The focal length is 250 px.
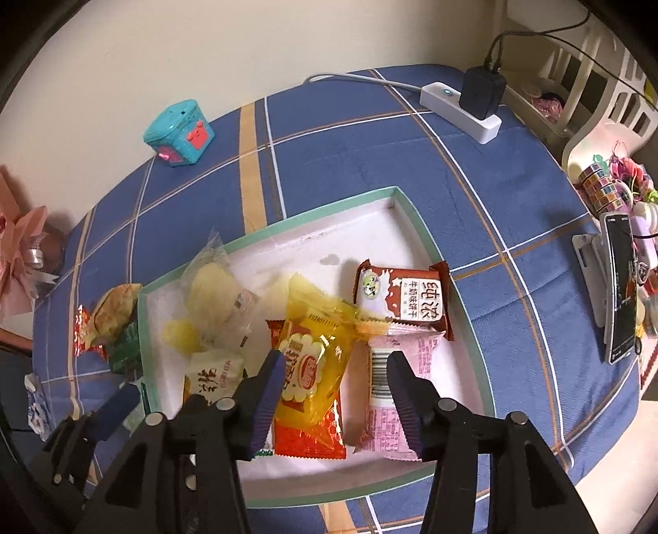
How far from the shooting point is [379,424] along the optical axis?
149 millimetres

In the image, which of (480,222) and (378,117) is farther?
(378,117)

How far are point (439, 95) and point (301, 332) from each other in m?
0.339

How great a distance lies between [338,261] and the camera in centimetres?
22.2

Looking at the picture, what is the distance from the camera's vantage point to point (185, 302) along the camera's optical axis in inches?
7.34

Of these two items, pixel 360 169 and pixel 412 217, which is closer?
pixel 412 217

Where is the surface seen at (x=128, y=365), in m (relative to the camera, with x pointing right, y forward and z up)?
(-0.236, 0.211, -0.088)

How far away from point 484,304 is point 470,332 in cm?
4.8

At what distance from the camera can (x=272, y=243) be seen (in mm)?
230

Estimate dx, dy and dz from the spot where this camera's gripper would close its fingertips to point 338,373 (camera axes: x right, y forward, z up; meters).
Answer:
(0.002, 0.023, -0.016)

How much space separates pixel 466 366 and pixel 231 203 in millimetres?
286

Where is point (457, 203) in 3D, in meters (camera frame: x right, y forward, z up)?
(0.125, 0.224, 0.086)

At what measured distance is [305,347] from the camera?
144 millimetres

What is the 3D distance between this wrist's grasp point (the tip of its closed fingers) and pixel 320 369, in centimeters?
1.7

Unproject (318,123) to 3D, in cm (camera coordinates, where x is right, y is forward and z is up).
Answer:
(-2.0, 28.2, 21.9)

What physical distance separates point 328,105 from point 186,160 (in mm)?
222

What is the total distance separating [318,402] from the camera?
142mm

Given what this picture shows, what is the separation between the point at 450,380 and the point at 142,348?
0.954 ft

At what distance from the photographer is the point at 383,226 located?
22.6 centimetres

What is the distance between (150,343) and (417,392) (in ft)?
0.855

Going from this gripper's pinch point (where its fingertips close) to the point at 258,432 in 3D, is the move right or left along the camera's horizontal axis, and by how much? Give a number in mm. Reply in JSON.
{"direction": "left", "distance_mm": 26}

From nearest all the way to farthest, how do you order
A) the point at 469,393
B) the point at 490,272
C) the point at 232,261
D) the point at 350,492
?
1. the point at 350,492
2. the point at 469,393
3. the point at 490,272
4. the point at 232,261

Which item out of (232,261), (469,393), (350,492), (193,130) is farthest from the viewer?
(193,130)

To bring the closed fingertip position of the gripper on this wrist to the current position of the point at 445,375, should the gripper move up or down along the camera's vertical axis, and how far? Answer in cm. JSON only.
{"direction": "down", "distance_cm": 3.3}

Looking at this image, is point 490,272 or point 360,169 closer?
point 490,272

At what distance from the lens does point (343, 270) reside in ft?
0.720

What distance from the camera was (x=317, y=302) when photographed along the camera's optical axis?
0.540ft
